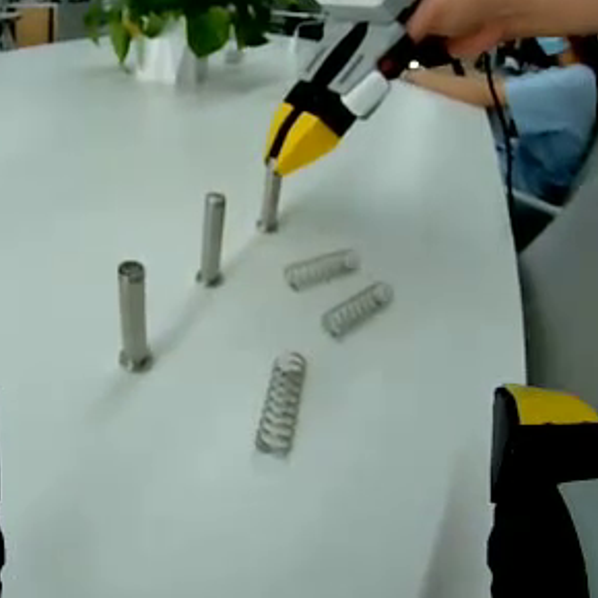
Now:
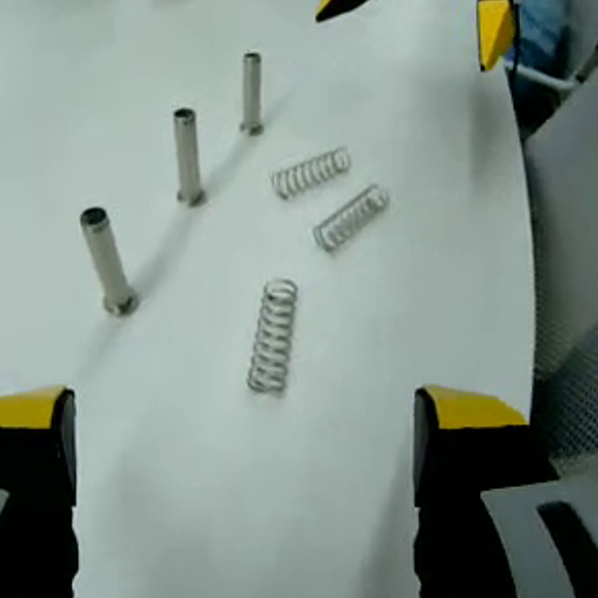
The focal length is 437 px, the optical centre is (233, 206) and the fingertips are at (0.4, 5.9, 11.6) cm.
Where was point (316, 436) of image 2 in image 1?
[318, 498]
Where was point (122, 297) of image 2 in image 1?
[139, 355]
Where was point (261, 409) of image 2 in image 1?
[266, 467]
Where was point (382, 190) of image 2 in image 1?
[386, 288]
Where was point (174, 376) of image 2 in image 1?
[183, 430]
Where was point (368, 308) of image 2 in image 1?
[369, 388]
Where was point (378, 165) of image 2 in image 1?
[382, 268]
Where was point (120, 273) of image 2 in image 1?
[143, 330]
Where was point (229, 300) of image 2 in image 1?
[240, 369]
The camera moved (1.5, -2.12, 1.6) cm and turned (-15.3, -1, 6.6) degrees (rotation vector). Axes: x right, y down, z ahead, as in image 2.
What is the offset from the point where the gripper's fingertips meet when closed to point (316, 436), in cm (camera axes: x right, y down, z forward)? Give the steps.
Match in image 1: (318, 498)
Lens distortion: too large to triangulate
Estimated depth ≈ 15.3 cm
Right of the camera ≈ 3.3 cm
Down from the camera ≈ 9.1 cm
From the fingertips = (right, down, depth) - fingertips = (3.3, 9.1, 15.3) - (0.4, 5.9, 11.6) = (2.9, 3.2, 3.7) cm
Between the fingers? no
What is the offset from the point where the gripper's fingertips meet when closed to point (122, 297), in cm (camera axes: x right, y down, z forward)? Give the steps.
Match in image 1: (139, 355)
Lens distortion: too large to triangulate
Estimated depth ≈ 19.3 cm
Right of the camera ≈ -5.1 cm
Down from the camera ≈ 4.2 cm
From the fingertips = (right, down, depth) - fingertips = (-5.1, 4.2, 19.3) - (0.4, 5.9, 11.6) = (-5.5, -1.7, 7.7) cm
Between the fingers? no
